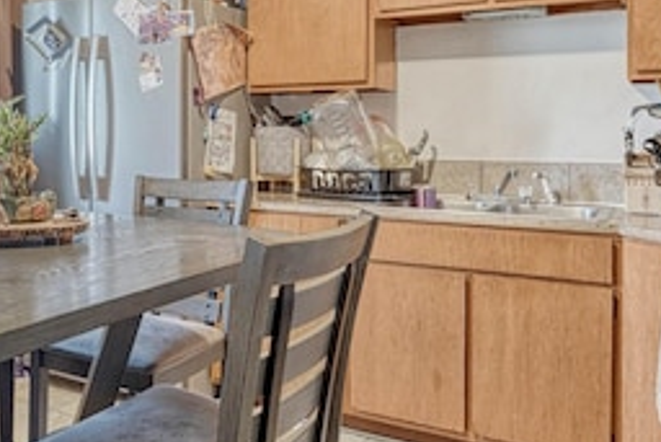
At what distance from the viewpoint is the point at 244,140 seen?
3249 mm

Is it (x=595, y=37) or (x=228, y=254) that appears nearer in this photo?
(x=228, y=254)

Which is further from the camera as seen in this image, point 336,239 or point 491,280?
point 491,280

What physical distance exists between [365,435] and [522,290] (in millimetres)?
844

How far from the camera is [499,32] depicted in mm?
3161

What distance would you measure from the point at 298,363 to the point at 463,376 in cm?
167

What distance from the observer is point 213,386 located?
10.3ft

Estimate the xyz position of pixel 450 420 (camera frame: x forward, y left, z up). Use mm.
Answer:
(2729, -395, -694)

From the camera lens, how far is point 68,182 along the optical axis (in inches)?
126

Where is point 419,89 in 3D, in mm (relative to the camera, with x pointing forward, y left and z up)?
(3308, -368, 591)

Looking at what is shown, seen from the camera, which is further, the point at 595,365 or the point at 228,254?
the point at 595,365

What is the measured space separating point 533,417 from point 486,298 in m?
0.41

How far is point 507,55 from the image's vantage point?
3.15 meters

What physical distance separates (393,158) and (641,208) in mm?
895

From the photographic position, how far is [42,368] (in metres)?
1.75

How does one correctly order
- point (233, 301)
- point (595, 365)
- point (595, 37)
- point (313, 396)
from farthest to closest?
point (595, 37)
point (595, 365)
point (313, 396)
point (233, 301)

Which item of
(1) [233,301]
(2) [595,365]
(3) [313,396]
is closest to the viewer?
(1) [233,301]

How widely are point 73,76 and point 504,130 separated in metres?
1.89

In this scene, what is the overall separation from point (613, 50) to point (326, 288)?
2276mm

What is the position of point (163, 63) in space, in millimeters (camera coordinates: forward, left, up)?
(2972, 714, 670)

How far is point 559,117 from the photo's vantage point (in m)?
3.09

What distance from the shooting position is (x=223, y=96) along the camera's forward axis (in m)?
3.13

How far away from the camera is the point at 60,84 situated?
3.16 m
